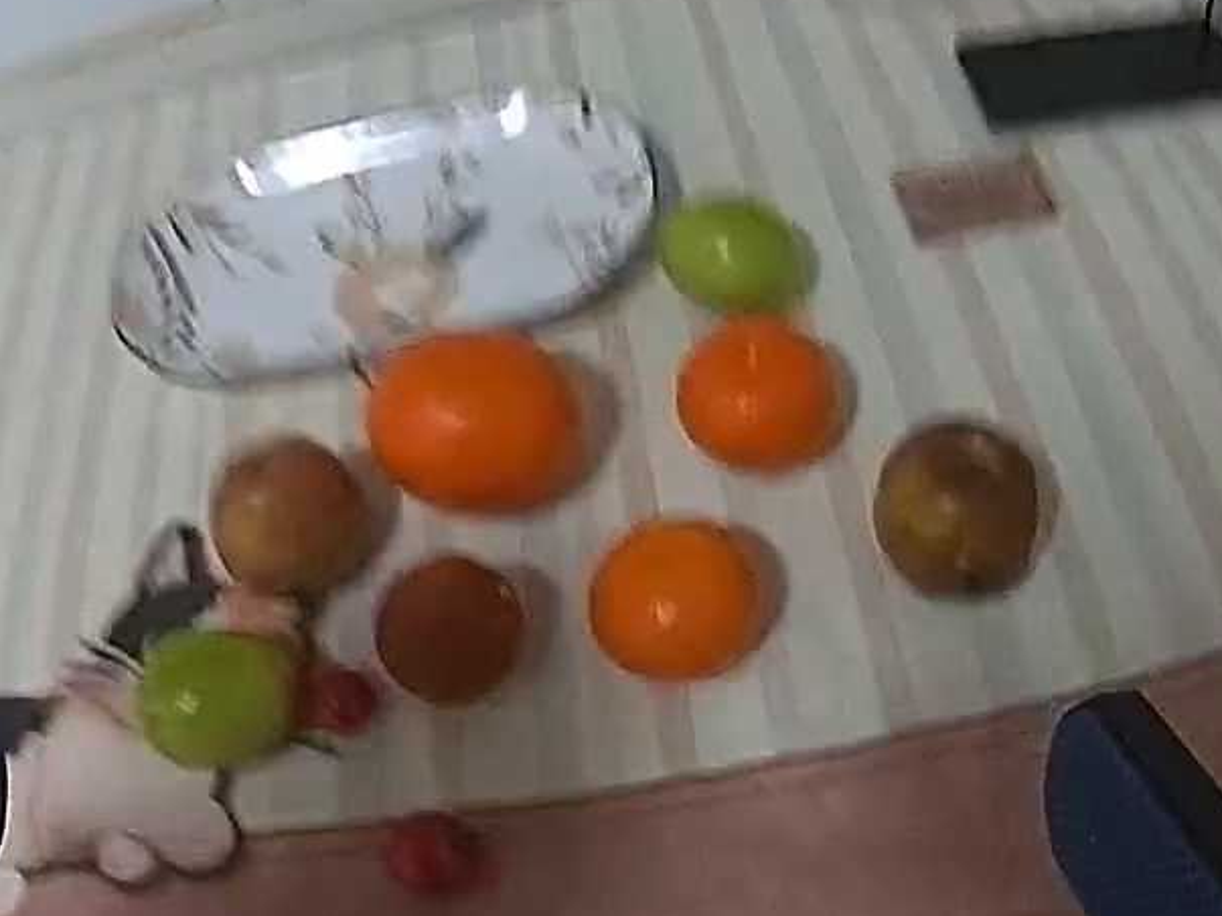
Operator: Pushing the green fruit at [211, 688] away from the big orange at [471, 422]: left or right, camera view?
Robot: Left.
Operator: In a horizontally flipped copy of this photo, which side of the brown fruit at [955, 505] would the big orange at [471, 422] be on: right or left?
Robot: Right.
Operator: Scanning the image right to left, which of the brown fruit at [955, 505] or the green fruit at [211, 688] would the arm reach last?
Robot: The green fruit.
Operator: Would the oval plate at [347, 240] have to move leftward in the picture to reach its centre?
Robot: No.
